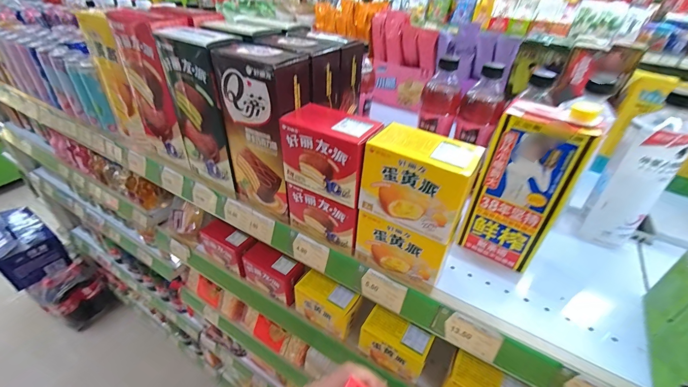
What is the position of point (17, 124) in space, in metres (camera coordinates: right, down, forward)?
(-1.150, -0.244, 1.128)

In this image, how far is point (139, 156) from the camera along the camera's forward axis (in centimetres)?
61.9

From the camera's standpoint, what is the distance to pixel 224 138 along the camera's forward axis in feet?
1.500

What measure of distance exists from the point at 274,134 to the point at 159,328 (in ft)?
4.792

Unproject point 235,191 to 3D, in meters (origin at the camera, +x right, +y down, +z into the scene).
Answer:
(-0.172, -0.004, 0.506)

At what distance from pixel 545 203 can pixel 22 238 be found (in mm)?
1990

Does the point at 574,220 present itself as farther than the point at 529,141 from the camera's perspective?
Yes

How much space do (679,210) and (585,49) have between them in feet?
1.043

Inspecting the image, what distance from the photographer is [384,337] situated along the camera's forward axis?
509 millimetres

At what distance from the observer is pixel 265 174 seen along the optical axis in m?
0.443

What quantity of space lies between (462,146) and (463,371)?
34.4 cm

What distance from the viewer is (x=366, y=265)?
0.421 meters

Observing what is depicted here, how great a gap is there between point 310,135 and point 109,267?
1389 mm

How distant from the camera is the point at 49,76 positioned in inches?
26.50

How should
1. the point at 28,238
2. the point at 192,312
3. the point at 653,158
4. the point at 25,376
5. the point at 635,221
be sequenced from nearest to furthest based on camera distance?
the point at 653,158
the point at 635,221
the point at 192,312
the point at 28,238
the point at 25,376

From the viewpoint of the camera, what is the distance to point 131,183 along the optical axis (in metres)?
0.792

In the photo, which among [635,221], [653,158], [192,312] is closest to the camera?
[653,158]

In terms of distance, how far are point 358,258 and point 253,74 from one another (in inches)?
10.12

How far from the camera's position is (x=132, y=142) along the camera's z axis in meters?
0.633

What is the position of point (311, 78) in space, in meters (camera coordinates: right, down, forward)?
(-0.041, -0.142, 0.397)

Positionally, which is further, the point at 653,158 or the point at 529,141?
the point at 653,158

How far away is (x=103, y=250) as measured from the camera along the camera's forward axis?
137.8cm

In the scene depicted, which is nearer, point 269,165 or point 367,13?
point 269,165
